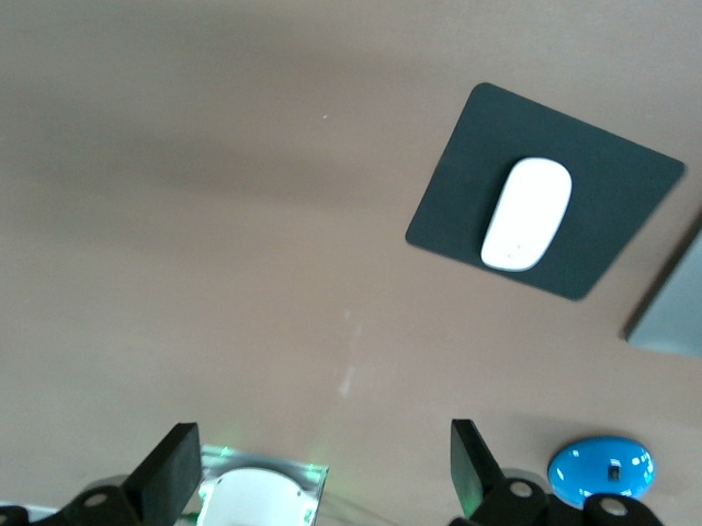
I'm aiming for the white mouse located at (528, 216): left or right from here? Use a full sentence.
Relative to the gripper, the white mouse located at (528, 216) is on the right.
I'd like the distance from the camera to the white mouse located at (528, 216). Measure in centimeters. Use a full sentence.
The camera sees the white mouse located at (528, 216) at a depth of 38.1 centimeters.
